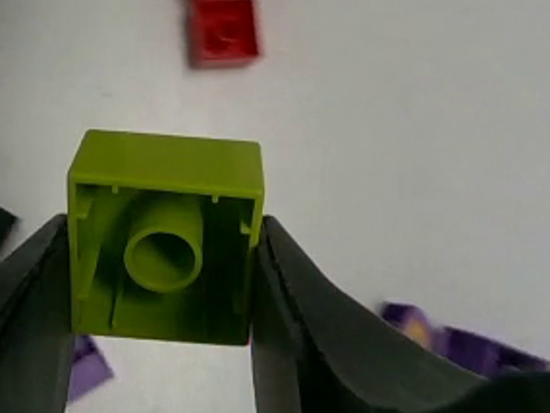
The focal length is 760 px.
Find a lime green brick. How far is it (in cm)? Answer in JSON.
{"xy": [165, 207], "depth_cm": 12.5}
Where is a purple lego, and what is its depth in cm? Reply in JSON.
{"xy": [91, 371], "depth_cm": 35.0}
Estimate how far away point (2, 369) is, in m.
0.086
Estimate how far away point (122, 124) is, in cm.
38.9
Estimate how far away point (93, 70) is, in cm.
39.0
